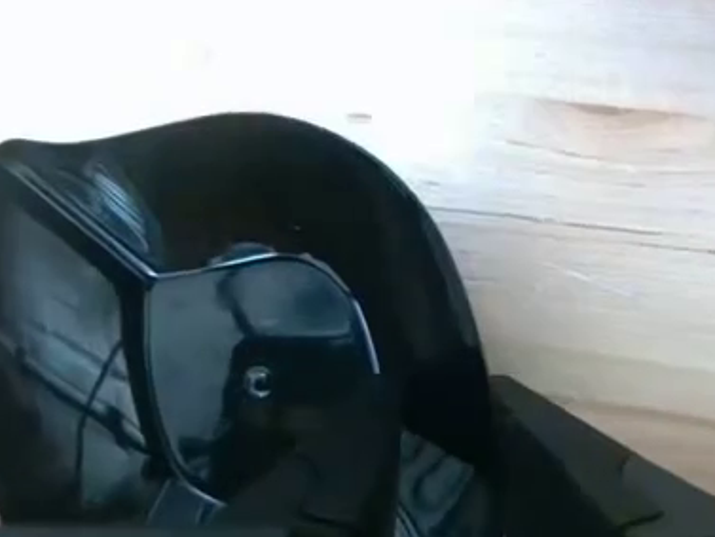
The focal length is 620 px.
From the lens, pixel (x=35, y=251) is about 10.1 cm away.
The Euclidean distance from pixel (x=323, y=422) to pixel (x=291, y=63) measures 6.6 cm.
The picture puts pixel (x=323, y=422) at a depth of 9.5 cm.
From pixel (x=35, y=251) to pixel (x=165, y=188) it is 2.4 cm.
